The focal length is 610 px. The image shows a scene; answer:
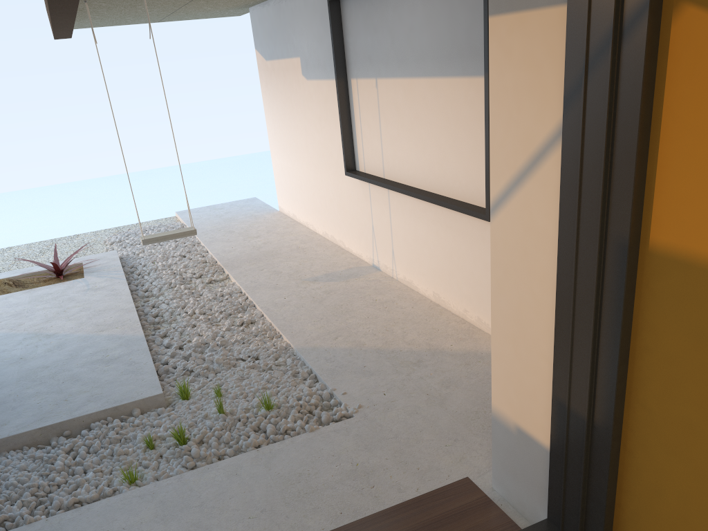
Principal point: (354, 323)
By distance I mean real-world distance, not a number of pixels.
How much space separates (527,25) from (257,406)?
7.33ft

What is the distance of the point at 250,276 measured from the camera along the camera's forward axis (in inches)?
205

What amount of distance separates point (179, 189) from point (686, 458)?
13.0m

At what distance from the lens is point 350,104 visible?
4689 mm

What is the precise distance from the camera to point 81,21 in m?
6.02

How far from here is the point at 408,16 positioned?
12.0 ft

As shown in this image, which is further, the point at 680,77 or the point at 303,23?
the point at 303,23

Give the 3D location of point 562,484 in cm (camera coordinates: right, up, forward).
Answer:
(66, -51, 193)

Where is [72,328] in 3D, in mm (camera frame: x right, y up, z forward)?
(-1999, -35, 4343)

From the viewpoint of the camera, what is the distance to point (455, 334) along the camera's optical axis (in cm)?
378

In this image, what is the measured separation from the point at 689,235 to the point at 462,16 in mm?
2309

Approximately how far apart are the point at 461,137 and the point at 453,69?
1.20 ft

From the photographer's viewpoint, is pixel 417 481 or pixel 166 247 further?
pixel 166 247

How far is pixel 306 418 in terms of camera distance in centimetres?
304

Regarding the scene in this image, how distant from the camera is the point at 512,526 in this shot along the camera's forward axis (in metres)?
2.12

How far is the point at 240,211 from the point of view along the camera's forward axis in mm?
7501

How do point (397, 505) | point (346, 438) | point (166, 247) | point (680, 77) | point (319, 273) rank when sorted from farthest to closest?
point (166, 247) → point (319, 273) → point (346, 438) → point (397, 505) → point (680, 77)

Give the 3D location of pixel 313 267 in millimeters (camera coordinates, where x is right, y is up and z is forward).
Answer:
(-348, 482, 5255)

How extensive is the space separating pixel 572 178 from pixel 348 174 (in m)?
3.42

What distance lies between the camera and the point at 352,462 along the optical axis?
2.70 meters

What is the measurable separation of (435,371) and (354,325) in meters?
0.84

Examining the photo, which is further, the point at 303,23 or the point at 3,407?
the point at 303,23

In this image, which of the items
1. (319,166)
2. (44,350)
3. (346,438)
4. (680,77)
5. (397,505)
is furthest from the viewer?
(319,166)
